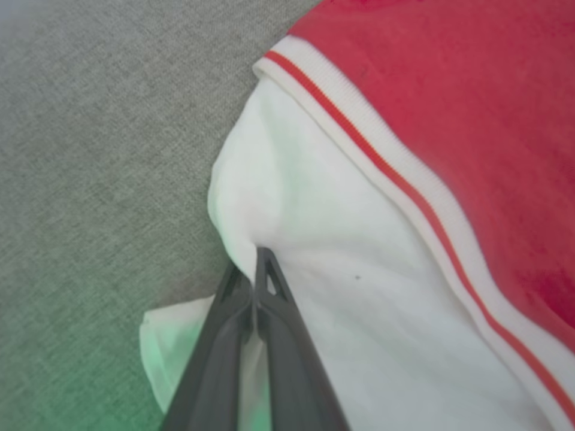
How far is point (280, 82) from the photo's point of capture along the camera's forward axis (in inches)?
4.28

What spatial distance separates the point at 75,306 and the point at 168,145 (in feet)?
0.22

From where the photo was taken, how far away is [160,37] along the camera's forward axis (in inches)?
4.55

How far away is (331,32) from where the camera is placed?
0.11 metres

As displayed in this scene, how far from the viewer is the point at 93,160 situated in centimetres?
10.6

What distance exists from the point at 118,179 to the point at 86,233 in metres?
0.02

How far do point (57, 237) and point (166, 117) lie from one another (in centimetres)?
6.1

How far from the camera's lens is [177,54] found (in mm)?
116

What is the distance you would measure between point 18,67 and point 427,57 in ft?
0.53

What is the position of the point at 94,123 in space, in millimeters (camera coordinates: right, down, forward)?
(-75, -36, 107)

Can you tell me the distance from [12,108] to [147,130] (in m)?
0.05

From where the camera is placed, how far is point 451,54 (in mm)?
116

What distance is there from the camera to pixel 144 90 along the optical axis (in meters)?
0.11

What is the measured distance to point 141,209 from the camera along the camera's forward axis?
10.8 cm

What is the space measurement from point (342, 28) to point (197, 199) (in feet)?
0.28

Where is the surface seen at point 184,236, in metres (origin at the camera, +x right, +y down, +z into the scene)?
(-0.039, 0.008, 0.109)

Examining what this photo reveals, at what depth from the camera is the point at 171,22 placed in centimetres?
11.7

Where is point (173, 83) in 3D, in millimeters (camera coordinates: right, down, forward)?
(-46, -54, 115)
